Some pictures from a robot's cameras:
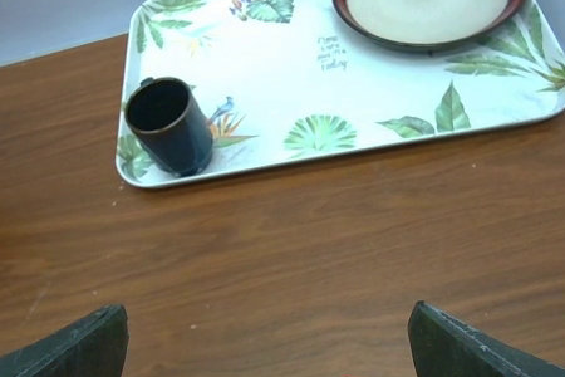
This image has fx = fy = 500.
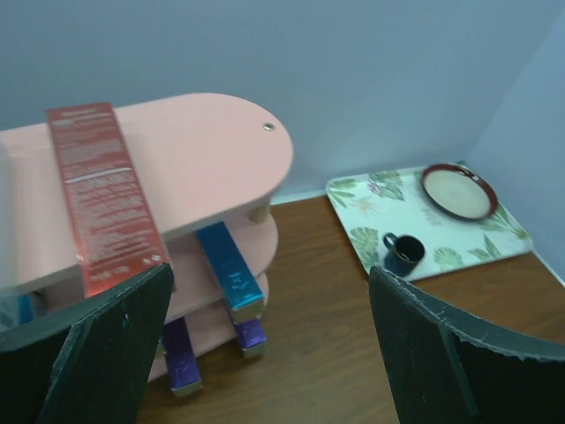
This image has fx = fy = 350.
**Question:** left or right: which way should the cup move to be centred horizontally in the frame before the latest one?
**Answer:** right

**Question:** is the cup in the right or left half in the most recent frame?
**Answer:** right

